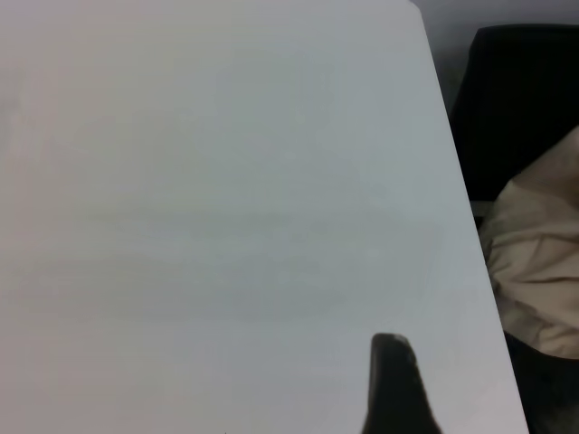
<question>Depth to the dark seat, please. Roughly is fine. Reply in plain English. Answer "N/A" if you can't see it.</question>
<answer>0.89m.</answer>
